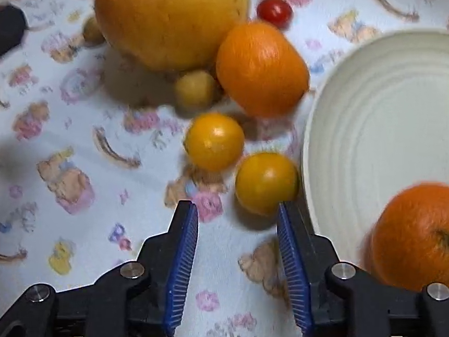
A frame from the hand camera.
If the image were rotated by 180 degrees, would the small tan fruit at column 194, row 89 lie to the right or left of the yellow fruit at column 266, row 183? Right
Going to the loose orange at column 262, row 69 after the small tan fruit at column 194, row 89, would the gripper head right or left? Right
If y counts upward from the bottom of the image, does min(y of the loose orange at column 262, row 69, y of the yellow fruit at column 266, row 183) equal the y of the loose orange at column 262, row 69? No
